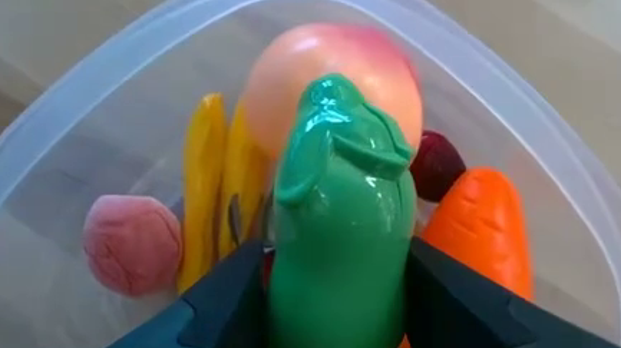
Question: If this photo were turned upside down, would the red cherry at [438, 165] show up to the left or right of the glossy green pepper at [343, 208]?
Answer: Left

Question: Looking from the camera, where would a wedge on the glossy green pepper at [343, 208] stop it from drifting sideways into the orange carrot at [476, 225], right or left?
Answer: Right

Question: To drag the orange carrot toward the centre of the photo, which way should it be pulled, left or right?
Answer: Left

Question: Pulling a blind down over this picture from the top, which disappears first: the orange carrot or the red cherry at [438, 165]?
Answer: The red cherry

